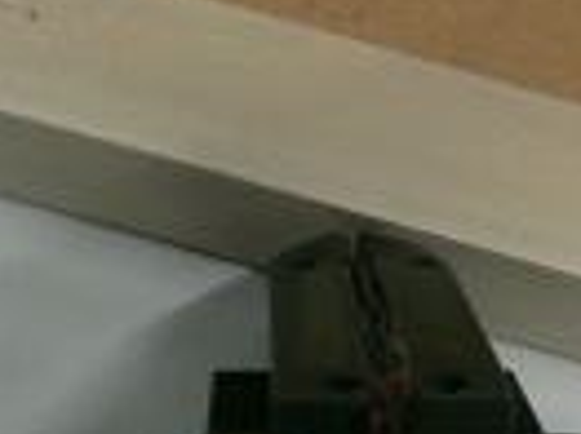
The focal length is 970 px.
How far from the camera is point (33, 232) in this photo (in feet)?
0.387

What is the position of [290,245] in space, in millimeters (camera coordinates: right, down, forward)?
(0, 3, 101)

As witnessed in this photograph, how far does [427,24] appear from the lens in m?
0.133

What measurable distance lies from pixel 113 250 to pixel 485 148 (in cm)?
4.6

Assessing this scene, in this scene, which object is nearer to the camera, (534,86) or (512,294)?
(512,294)

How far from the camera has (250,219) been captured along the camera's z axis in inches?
3.93

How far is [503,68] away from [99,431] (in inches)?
2.76

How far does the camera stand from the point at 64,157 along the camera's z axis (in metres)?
0.113

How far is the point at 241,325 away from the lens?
104 mm

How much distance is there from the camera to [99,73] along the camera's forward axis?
0.100 meters

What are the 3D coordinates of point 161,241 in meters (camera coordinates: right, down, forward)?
(-0.016, 0.003, 0.118)

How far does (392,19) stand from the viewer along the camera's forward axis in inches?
5.19

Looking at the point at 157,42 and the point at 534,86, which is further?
the point at 534,86

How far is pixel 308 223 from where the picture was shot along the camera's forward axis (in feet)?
0.325

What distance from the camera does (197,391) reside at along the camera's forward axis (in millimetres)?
111

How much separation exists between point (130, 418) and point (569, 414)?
0.049 meters

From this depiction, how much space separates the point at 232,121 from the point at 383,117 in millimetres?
16

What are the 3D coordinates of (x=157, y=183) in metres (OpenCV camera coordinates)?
(-0.014, -0.003, 0.100)

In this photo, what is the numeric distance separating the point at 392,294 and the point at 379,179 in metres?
0.017
